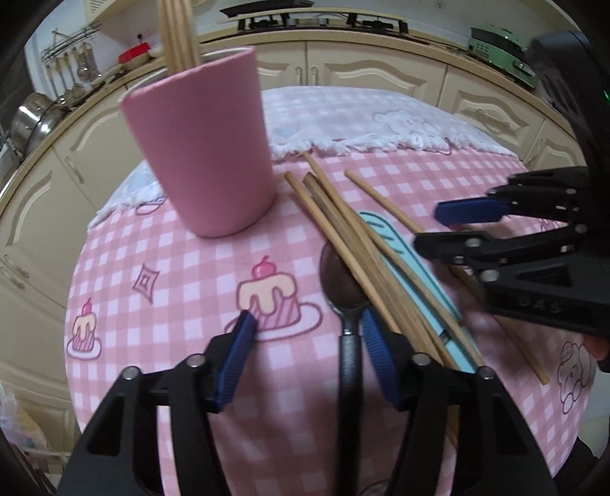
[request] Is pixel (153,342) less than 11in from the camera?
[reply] Yes
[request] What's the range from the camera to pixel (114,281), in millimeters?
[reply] 136mm.
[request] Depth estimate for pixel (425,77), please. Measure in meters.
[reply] I'd say 0.459m.
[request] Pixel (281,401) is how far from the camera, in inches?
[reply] Estimated at 3.9in.
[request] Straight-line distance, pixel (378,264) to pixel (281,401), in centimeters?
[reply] Roughly 8.9cm.
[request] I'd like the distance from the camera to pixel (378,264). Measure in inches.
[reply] It's 5.0in away.
